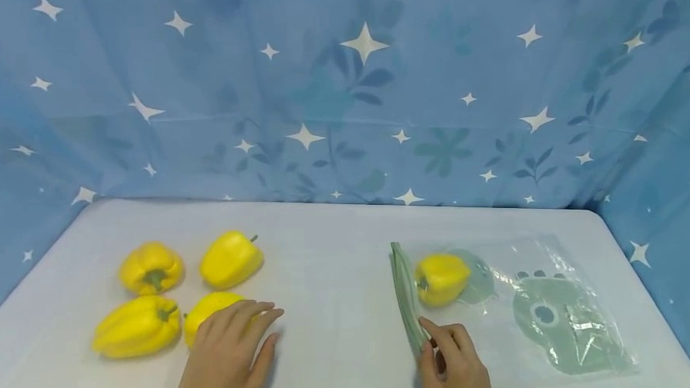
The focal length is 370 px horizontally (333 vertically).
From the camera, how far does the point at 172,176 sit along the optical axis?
2.318 ft

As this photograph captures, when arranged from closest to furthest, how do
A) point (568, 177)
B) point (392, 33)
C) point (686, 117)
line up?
1. point (392, 33)
2. point (686, 117)
3. point (568, 177)

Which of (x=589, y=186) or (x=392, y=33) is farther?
(x=589, y=186)

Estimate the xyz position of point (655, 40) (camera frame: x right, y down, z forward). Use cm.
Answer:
(42.5, -23.3, 43.1)

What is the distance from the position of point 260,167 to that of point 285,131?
0.114 m

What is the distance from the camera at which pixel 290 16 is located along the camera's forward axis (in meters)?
0.452

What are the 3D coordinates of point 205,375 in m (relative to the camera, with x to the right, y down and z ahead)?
(-0.143, 0.210, 0.437)

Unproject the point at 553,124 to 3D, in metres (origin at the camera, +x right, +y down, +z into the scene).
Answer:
(0.343, -0.125, 0.558)

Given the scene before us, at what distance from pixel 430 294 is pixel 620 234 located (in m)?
0.416

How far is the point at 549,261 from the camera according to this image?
0.624 metres

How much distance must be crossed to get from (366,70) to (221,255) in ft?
1.241

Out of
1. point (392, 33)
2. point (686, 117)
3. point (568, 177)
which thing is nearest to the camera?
point (392, 33)

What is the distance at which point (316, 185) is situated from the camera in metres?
0.725

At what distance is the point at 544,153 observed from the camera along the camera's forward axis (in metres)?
0.619

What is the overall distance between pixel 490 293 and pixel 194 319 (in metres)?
0.431

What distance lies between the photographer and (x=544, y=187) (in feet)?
2.241

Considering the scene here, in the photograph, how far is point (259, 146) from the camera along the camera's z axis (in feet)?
2.149

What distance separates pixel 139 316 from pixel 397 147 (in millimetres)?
440

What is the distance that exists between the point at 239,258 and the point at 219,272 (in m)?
0.034

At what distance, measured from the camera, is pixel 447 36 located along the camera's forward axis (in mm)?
447

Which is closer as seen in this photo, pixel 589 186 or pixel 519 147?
pixel 519 147

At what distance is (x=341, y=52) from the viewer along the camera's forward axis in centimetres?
48.5

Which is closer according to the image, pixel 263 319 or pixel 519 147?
pixel 263 319
